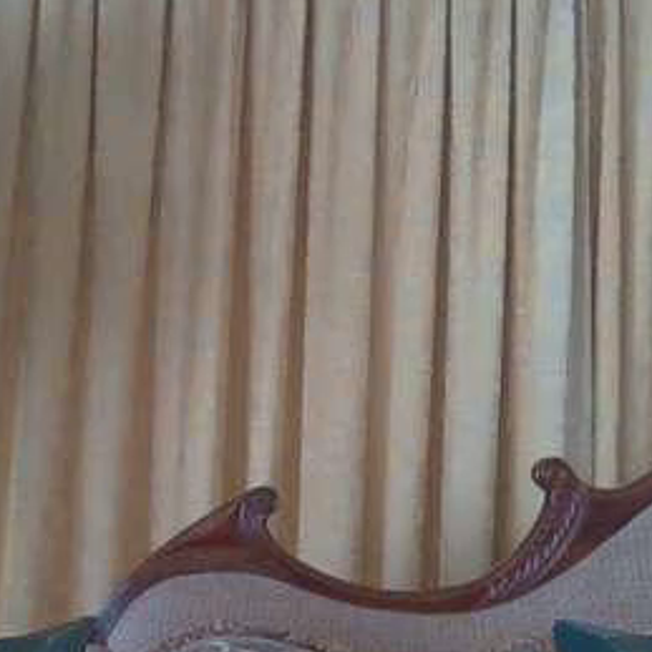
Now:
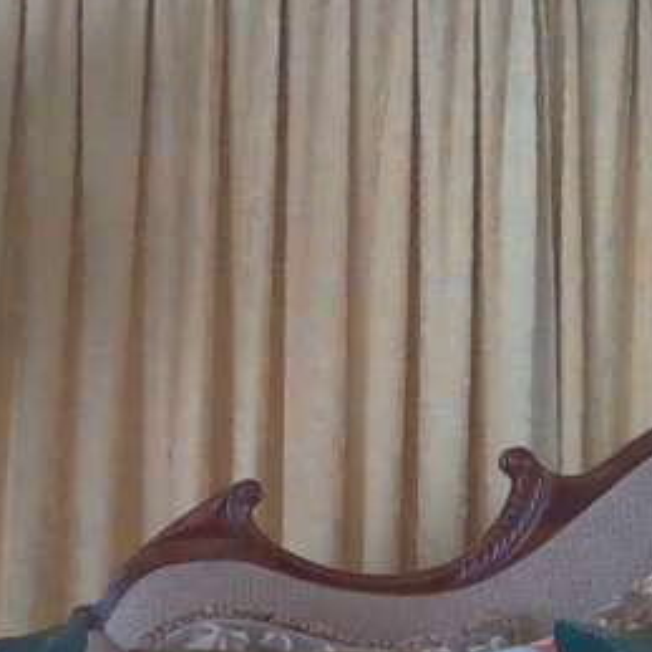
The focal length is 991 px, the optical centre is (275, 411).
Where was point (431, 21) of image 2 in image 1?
[465, 7]
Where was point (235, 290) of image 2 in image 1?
[253, 286]
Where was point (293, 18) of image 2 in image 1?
[320, 2]
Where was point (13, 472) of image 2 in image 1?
[17, 472]
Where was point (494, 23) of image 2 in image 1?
[532, 10]
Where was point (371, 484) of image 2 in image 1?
[393, 493]
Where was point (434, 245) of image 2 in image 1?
[464, 242]
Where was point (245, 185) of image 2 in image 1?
[266, 175]
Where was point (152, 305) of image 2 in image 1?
[166, 301]
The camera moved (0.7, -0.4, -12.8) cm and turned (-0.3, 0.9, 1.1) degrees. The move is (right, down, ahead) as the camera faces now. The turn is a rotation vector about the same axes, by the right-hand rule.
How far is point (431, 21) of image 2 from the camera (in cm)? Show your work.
Same point in image 1: (465, 7)
Lens distortion: small
Corrected for the turn = (465, 7) rotated by (0.3, -0.9, -1.1) degrees = (441, -1)
Parallax in y = -1 - 21 = -22 px
Pixels from centre = -1 - 411 = -412 px
Depth = (focal length × move down - pixels from centre × move ahead) / parallax = (991 × (-0.4) - (-412) × (-12.8)) / (-22) = (-396.4 - 5273.6) / (-22) = -5670 / (-22) = 257.7 cm
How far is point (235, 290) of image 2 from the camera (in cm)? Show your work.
Same point in image 1: (253, 286)
Lens distortion: small
Corrected for the turn = (253, 286) rotated by (0.3, -0.9, -1.1) degrees = (235, 281)
Parallax in y = 281 - 290 = -9 px, too small to triangulate
Depth ≈ 252.2 cm
